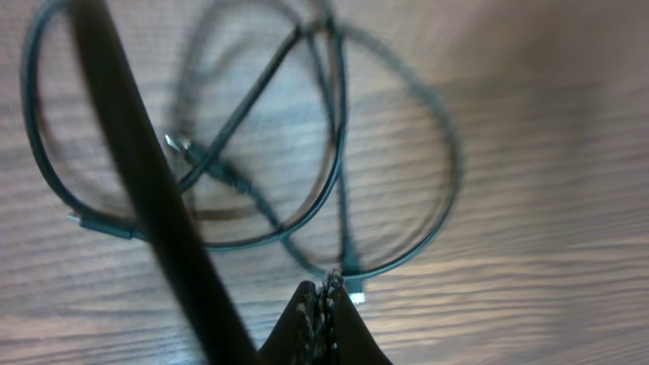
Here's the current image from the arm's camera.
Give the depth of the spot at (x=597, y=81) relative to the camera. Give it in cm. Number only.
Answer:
23.8
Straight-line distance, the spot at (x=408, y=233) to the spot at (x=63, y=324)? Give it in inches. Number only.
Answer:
7.7
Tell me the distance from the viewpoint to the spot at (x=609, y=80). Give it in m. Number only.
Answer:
0.241
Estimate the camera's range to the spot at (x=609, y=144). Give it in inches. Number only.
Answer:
9.6
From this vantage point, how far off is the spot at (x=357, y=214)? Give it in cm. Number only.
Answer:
20.0
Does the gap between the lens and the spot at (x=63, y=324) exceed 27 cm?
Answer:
No
